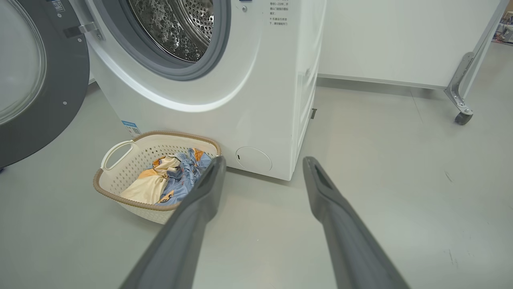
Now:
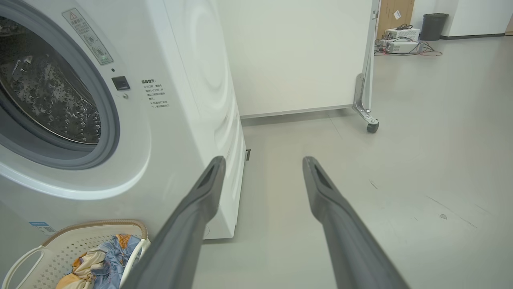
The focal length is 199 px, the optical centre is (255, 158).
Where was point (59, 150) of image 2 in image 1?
[162, 59]
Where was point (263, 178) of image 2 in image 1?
[326, 138]
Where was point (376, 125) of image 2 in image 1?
[469, 116]
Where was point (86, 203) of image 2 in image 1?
[174, 113]
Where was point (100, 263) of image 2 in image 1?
[175, 168]
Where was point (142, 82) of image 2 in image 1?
out of view
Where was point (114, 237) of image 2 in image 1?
[190, 150]
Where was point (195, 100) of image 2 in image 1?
[306, 28]
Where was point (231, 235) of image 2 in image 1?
[289, 179]
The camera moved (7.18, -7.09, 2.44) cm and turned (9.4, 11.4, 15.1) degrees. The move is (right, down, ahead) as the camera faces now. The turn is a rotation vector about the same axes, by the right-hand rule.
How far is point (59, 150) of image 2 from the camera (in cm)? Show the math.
Same point in image 1: (162, 59)
Lens distortion: too large to triangulate
Depth ≈ 43.7 cm
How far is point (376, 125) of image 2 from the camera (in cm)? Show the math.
Same point in image 1: (469, 116)
Lens distortion: too large to triangulate
Depth ≈ 87.4 cm
